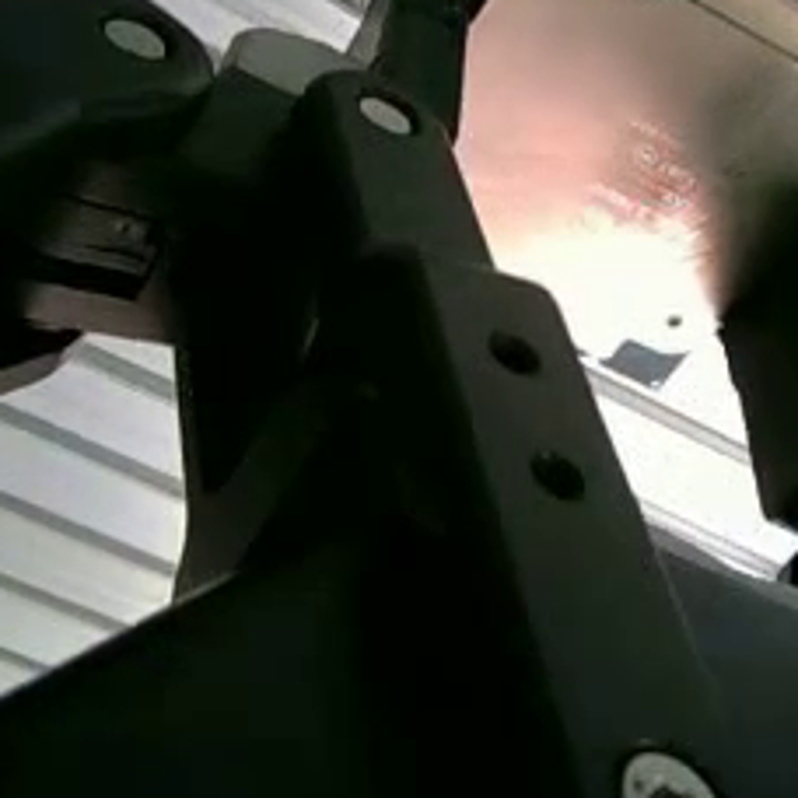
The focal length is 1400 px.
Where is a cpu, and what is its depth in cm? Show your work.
Position in the image: (635, 110)
Opposite edges: (469, 27), (793, 221)
Size in pixels = √((793 - 469)² + (221 - 27)²) = 378 px
Actual size ≈ 4.1 cm
Depth = focal length · actual size / size in pixels = 1400 · 4.1 / 378 = 15.2 cm
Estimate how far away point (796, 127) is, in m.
0.14
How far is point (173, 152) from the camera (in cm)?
10.4
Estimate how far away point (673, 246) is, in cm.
15.0
